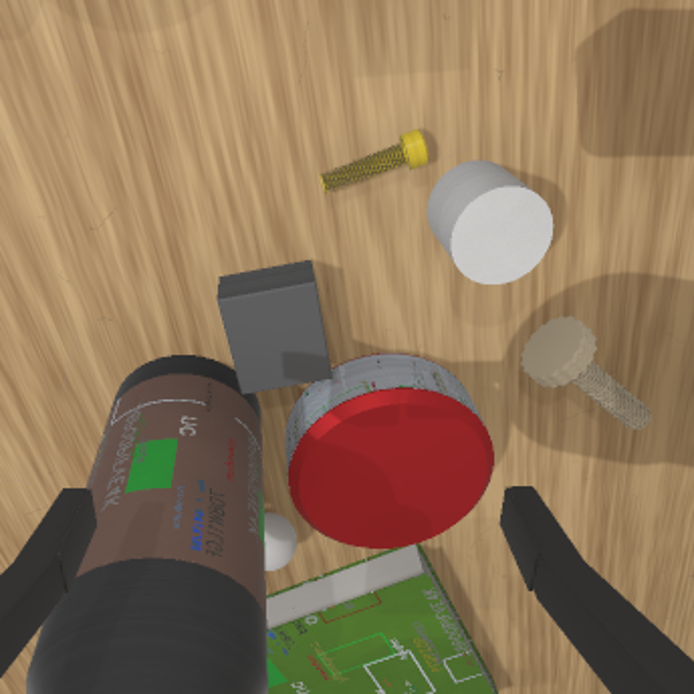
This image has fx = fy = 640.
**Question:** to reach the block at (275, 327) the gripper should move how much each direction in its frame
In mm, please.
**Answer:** left 8 millimeters; up 5 millimeters; forward 98 millimeters

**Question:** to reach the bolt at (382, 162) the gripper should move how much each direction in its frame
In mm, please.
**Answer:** right 29 millimeters; up 62 millimeters; forward 107 millimeters

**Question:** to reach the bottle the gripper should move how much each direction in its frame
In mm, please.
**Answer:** left 34 millimeters; down 30 millimeters; back 4 millimeters

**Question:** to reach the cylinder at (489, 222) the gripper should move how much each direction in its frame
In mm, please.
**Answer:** right 62 millimeters; up 46 millimeters; forward 87 millimeters

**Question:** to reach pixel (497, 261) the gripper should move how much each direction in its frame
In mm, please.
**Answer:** right 67 millimeters; up 33 millimeters; forward 88 millimeters

